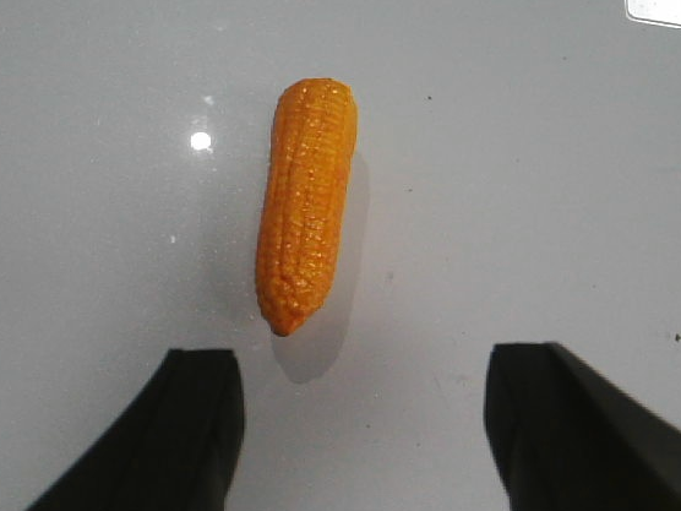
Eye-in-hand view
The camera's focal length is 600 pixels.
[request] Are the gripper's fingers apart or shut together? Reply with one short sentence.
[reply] The gripper is open.
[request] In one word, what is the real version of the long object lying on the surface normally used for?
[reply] Eating
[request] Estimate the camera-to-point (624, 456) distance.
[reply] It's roughly 0.078 m from the lens.
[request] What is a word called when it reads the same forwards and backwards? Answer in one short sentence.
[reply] It is called a palindrome.
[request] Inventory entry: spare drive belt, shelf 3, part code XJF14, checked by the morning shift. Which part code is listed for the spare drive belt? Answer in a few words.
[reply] Part code XJF14
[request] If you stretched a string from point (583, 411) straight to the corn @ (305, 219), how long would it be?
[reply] 0.204 m
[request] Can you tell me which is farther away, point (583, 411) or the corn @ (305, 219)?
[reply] That's the corn @ (305, 219).
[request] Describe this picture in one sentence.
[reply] An orange-yellow ear of corn lies on a shiny grey surface, with two dark, blurry gripper fingers at the bottom and the corner of a white object at the top right.
